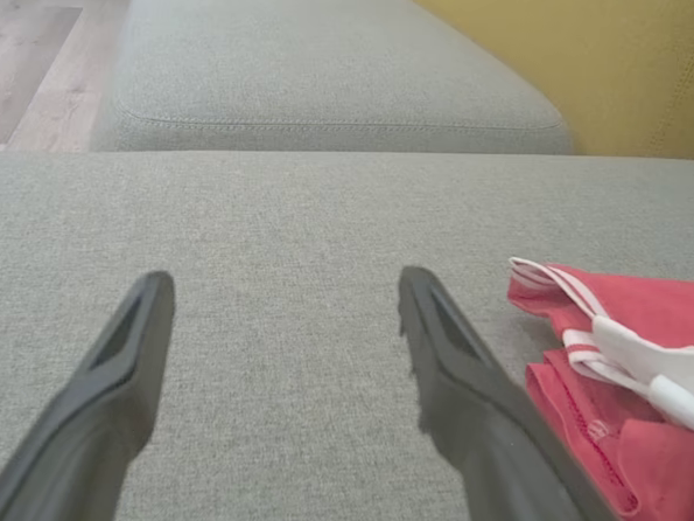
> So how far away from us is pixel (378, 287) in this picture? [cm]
30.0 centimeters.
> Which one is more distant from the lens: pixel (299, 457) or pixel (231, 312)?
Pixel (231, 312).
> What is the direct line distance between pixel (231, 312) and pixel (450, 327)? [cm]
19.2 centimeters.
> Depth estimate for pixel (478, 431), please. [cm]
7.9 centimeters.
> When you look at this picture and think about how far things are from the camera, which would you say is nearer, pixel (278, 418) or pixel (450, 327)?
Pixel (450, 327).
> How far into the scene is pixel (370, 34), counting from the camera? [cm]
77.6 centimeters.
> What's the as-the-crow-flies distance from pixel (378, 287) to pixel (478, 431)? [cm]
22.1 centimeters.
